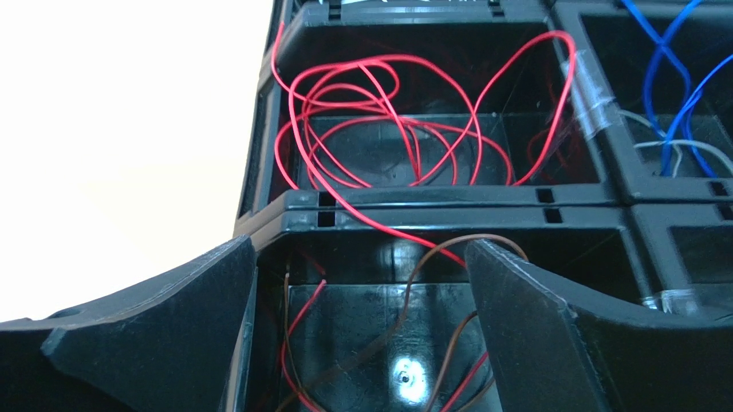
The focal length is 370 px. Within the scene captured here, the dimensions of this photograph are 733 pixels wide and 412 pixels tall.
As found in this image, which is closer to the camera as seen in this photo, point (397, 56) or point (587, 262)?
point (587, 262)

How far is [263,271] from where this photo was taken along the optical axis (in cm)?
17.1

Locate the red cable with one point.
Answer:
(391, 117)

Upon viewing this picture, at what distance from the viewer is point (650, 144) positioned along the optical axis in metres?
0.23

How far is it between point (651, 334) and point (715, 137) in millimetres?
290

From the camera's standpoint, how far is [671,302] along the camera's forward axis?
125mm

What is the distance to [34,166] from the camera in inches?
10.09

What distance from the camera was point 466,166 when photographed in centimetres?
24.2

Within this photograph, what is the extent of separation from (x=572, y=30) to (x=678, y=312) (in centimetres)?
13.8

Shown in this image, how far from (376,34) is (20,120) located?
27.8 centimetres

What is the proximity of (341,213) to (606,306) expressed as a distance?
91 mm

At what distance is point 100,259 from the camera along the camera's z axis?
22.3cm

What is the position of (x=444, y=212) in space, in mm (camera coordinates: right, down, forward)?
(32, 3, 143)

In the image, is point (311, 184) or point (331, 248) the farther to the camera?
point (311, 184)

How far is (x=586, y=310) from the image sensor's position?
0.242 ft

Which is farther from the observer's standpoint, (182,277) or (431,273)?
(431,273)

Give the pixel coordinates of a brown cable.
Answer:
(421, 264)

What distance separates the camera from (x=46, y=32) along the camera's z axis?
322 millimetres

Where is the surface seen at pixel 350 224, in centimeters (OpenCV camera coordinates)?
(-0.4, 0.7, 14.1)
